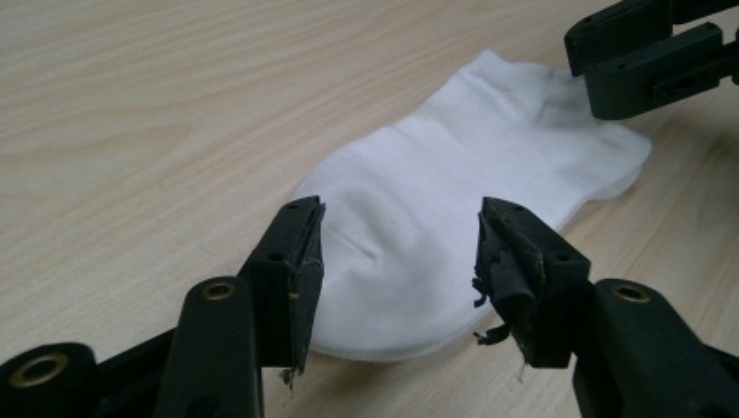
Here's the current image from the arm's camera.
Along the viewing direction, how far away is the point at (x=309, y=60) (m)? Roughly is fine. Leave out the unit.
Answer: 0.19
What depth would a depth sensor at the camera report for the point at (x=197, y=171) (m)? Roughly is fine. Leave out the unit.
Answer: 0.14
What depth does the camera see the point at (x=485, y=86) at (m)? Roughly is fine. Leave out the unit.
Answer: 0.19
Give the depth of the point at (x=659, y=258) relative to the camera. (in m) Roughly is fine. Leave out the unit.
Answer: 0.16
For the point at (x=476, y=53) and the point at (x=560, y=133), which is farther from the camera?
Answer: point at (x=476, y=53)
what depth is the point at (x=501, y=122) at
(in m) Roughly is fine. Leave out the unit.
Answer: 0.19
